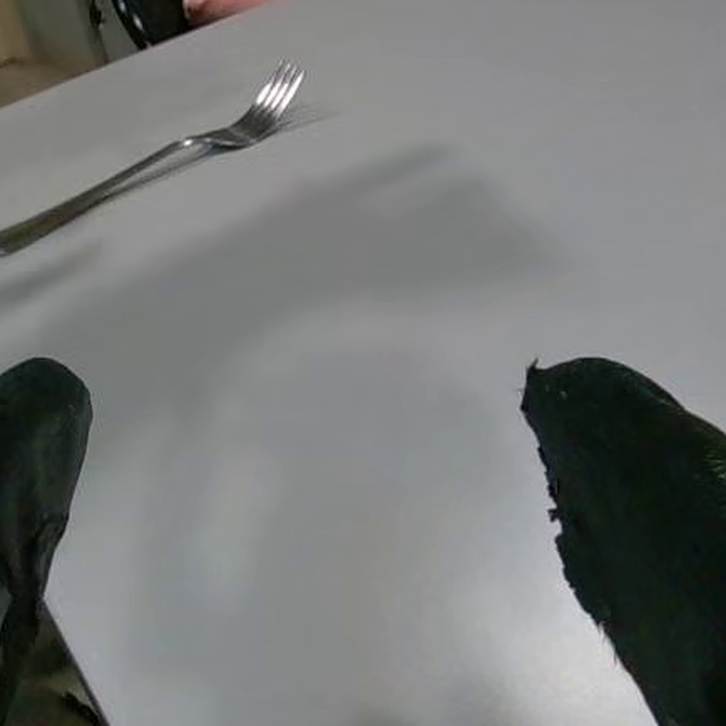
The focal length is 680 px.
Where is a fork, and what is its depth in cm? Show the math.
Position in the image: (146, 166)
Endpoints: (16, 252), (300, 85)
Size in the image = √((300 − 16)² + (252 − 85)²) = 329 px
Actual size ≈ 20.5 cm
Depth = focal length × actual size ÷ size in the image = 680 × 20.5 ÷ 329 = 42.4 cm
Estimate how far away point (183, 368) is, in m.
0.29
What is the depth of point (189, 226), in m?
0.36
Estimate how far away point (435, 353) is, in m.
0.27
